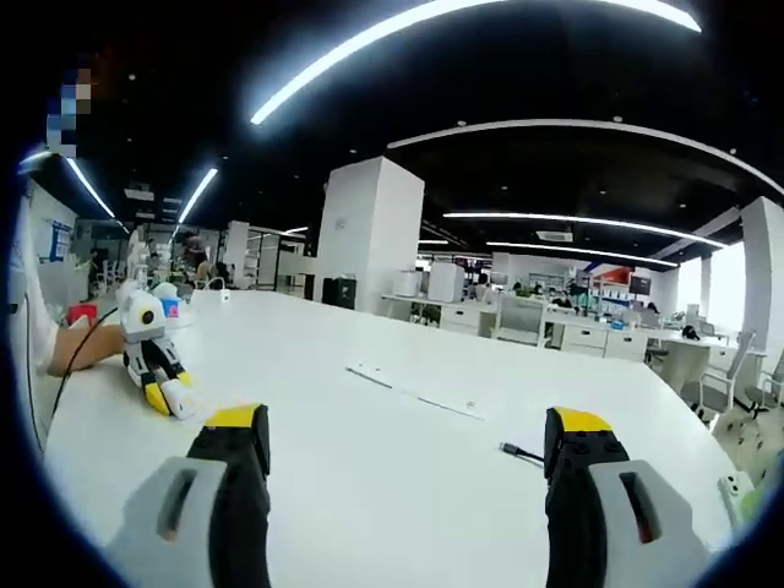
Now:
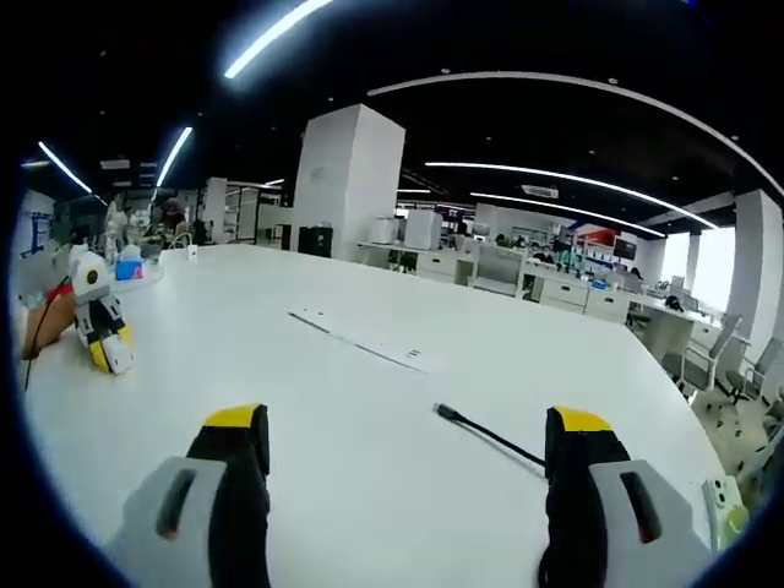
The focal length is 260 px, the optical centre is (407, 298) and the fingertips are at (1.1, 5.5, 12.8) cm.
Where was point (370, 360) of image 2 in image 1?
[430, 410]
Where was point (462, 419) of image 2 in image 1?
[523, 453]
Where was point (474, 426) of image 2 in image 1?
[534, 458]
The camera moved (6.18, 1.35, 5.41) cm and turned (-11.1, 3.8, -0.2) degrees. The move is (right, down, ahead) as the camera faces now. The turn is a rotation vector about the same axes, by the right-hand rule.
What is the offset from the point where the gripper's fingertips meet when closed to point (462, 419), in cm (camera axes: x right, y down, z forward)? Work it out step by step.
Same point in image 1: (523, 453)
Lens distortion: too large to triangulate
Depth by eye ≈ 22.2 cm
Right of the camera ≈ 5.2 cm
Down from the camera ≈ 11.5 cm
Offset = (right, down, depth) − fingertips = (5.2, 11.5, 22.2) − (1.1, 5.5, 12.8) = (4.1, 6.0, 9.4) cm
Between the fingers? no
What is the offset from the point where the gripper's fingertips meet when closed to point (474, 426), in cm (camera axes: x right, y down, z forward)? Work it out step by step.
Same point in image 1: (534, 458)
Lens distortion: too large to triangulate
Depth by eye ≈ 21.2 cm
Right of the camera ≈ 6.2 cm
Down from the camera ≈ 11.9 cm
Offset = (right, down, depth) − fingertips = (6.2, 11.9, 21.2) − (1.1, 5.5, 12.8) = (5.1, 6.4, 8.4) cm
Between the fingers? no
